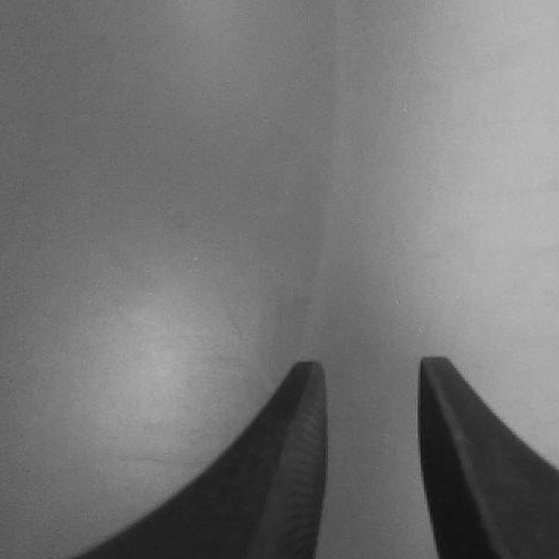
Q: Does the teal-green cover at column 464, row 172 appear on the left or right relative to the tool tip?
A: right
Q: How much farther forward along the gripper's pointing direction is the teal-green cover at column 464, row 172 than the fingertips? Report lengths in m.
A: about 0.155 m
